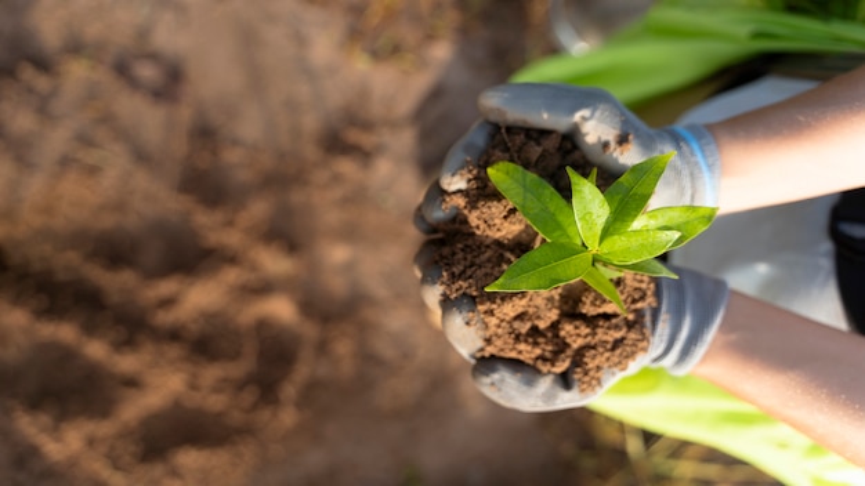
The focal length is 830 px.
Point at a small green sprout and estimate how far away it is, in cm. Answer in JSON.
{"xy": [596, 229], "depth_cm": 49.0}
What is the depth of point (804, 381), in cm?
57.1
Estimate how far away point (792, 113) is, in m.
0.563
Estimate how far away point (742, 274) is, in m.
0.701
